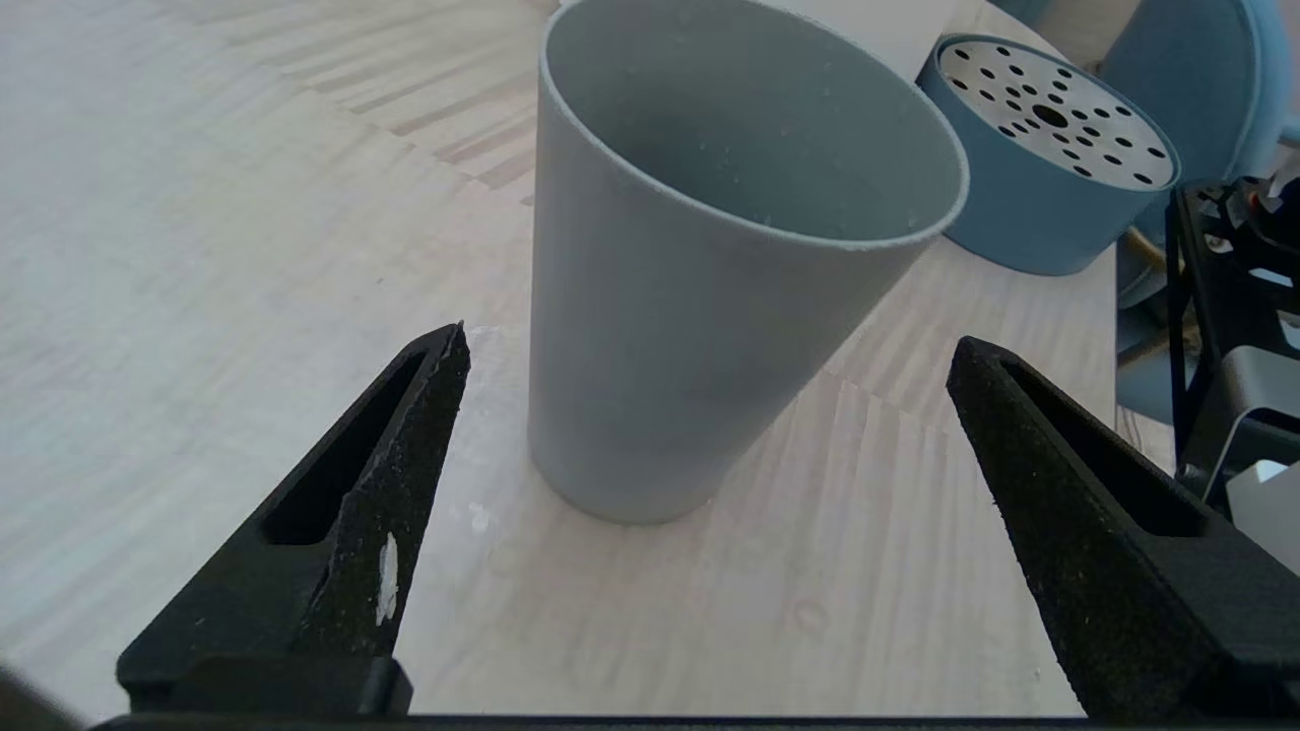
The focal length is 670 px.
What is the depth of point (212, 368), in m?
0.18
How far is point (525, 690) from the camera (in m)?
0.15
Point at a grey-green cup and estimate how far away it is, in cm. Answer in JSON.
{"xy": [756, 179], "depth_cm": 16.1}
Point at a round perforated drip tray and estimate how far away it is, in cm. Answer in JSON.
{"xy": [1049, 108], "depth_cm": 31.1}
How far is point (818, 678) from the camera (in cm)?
16.9
